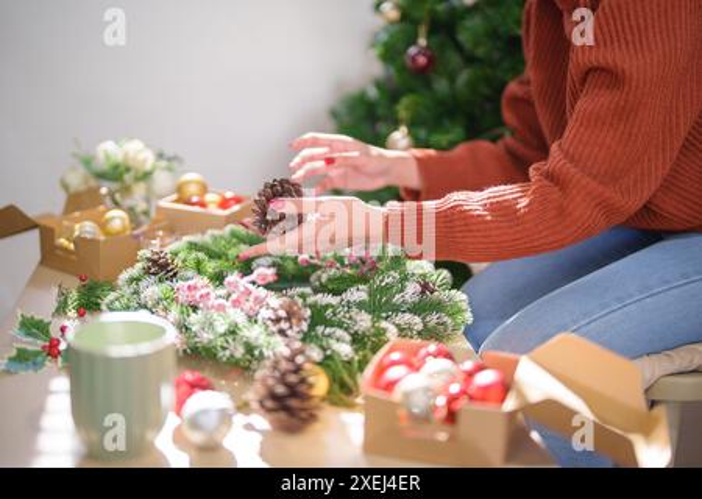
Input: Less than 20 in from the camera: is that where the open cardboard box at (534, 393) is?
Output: No.
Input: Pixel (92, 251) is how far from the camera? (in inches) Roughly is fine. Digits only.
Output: 57
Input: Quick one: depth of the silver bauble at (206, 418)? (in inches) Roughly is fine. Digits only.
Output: 40
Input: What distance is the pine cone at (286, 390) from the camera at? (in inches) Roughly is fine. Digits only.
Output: 40
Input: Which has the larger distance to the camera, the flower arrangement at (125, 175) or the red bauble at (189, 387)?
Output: flower arrangement
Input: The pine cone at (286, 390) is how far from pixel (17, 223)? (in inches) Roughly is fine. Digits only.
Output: 23
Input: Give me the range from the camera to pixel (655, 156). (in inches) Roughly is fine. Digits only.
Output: 50
